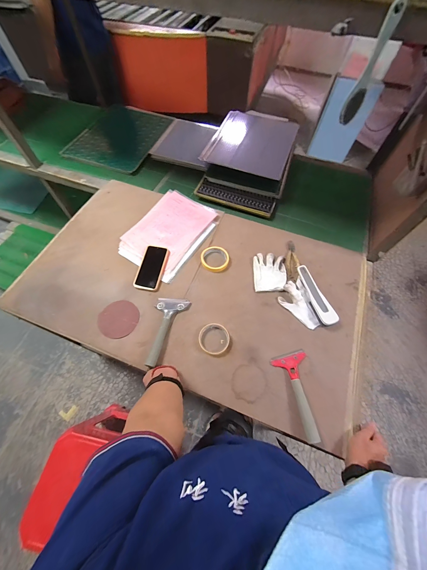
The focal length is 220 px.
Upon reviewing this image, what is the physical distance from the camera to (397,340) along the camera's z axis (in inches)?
55.95

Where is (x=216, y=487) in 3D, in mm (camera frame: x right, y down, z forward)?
(3, 185, 202)

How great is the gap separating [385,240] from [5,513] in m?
2.04

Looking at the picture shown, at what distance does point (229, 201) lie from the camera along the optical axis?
0.93 metres

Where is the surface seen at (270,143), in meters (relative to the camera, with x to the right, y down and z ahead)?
(0.270, -0.666, 1.043)

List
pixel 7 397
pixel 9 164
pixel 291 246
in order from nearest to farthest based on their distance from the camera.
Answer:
pixel 291 246 < pixel 9 164 < pixel 7 397

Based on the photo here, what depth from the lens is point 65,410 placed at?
1.23m

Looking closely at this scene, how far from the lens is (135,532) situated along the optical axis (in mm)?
148

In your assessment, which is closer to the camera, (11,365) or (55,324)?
(55,324)

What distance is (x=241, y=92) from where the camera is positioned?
182.7cm

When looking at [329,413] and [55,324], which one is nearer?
[329,413]

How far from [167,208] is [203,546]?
870 mm

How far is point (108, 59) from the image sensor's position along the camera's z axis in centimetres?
157.5

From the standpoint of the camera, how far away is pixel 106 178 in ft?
3.41

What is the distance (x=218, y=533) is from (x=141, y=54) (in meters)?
2.55

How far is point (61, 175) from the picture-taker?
3.452 feet

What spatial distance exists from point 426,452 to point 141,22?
11.450 feet

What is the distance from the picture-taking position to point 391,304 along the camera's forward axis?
1.56m

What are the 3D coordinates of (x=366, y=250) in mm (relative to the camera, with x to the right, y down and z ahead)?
(600, -137, 867)

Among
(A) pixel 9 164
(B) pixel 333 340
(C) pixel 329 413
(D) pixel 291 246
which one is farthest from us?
(A) pixel 9 164

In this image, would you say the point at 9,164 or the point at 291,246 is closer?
the point at 291,246

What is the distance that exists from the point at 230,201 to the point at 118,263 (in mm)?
518

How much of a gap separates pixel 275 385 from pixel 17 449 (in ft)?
4.76
